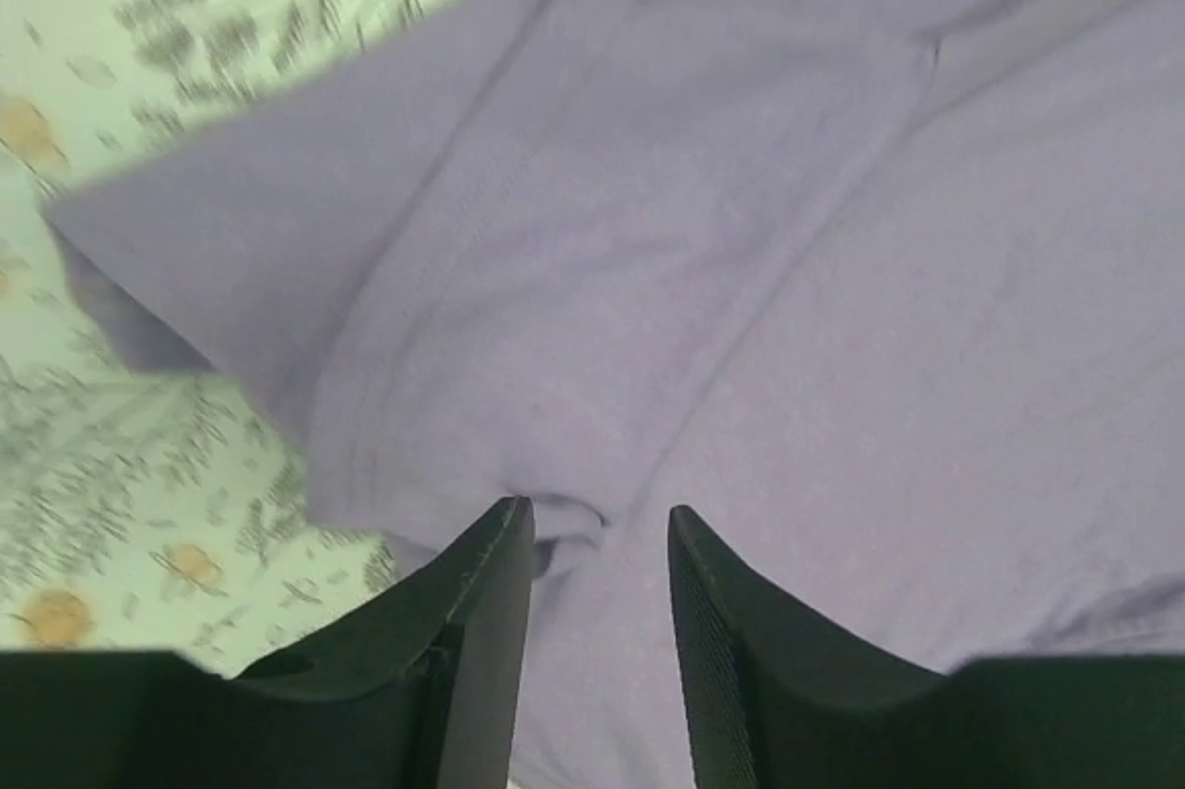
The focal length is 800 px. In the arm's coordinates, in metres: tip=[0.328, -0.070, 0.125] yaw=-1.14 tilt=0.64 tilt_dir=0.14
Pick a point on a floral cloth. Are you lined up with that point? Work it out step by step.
Floral cloth: pixel (136, 514)
Spot straight below the gripper: (534, 402)
Gap right in the picture ≈ -0.121 m
Gap up in the picture ≈ -0.034 m
Picture right, in the arm's axes = (cos(yaw), sin(yaw)) = (cos(-1.14), sin(-1.14)) = (0.418, -0.909)
Picture up, in the arm's axes = (-sin(yaw), cos(yaw)) = (0.909, 0.418)
Move = gap right × picture right + gap up × picture up = -0.121 × (0.418, -0.909) + (-0.034) × (0.909, 0.418) = (-0.081, 0.096) m
Target = tip + move = (0.328, -0.070) + (-0.081, 0.096) = (0.247, 0.026) m
Length of the move = √((-0.081)² + 0.096²) = 0.126 m
Lined up (within 0.02 m)? 0.126 ≥ 0.02, so no
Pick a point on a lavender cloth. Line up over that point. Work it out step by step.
Lavender cloth: pixel (885, 209)
Spot straight below the gripper: (534, 402)
Gap right in the picture ≈ 0.118 m
Gap up in the picture ≈ 0.055 m
Picture right, in the arm's axes = (cos(yaw), sin(yaw)) = (cos(-1.14), sin(-1.14)) = (0.418, -0.909)
Picture up, in the arm's axes = (-sin(yaw), cos(yaw)) = (0.909, 0.418)
Move = gap right × picture right + gap up × picture up = 0.118 × (0.418, -0.909) + 0.055 × (0.909, 0.418) = (0.099, -0.084) m
Target = tip + move = (0.328, -0.070) + (0.099, -0.084) = (0.427, -0.154) m
Length of the move = √(0.099² + (-0.084)²) = 0.130 m
Lined up to begin with (within 0.02 m)? 0.130 ≥ 0.02, so no
